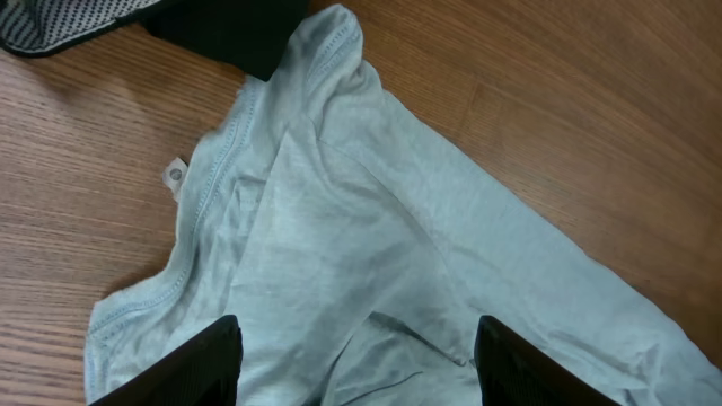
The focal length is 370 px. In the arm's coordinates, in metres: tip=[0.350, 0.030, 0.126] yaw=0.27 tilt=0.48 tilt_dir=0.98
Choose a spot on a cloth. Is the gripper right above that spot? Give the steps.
Cloth: pixel (357, 241)
Spot straight below the gripper: (275, 225)
Gap right in the picture ≈ 0.054 m
Gap up in the picture ≈ -0.015 m
Picture right, in the arm's axes = (cos(yaw), sin(yaw)) = (cos(0.27), sin(0.27)) = (0.964, 0.267)
Picture up, in the arm's axes = (-sin(yaw), cos(yaw)) = (-0.267, 0.964)
Move = gap right · picture right + gap up · picture up = 0.054 · (0.964, 0.267) + (-0.015) · (-0.267, 0.964) = (0.056, 0.000) m
Target = tip + move = (0.350, 0.030) + (0.056, 0.000) = (0.406, 0.030) m
Length of the move = √(0.056² + 0.000²) = 0.056 m
Lined up (within 0.02 m)? 0.056 ≥ 0.02, so no
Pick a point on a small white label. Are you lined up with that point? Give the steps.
Small white label: pixel (174, 174)
Spot straight below the gripper: (275, 225)
Gap right in the picture ≈ -0.054 m
Gap up in the picture ≈ 0.033 m
Picture right, in the arm's axes = (cos(yaw), sin(yaw)) = (cos(0.27), sin(0.27)) = (0.964, 0.267)
Picture up, in the arm's axes = (-sin(yaw), cos(yaw)) = (-0.267, 0.964)
Move = gap right · picture right + gap up · picture up = -0.054 · (0.964, 0.267) + 0.033 · (-0.267, 0.964) = (-0.061, 0.017) m
Target = tip + move = (0.350, 0.030) + (-0.061, 0.017) = (0.289, 0.047) m
Length of the move = √((-0.061)² + 0.017²) = 0.063 m
Lined up (within 0.02 m)? 0.063 ≥ 0.02, so no
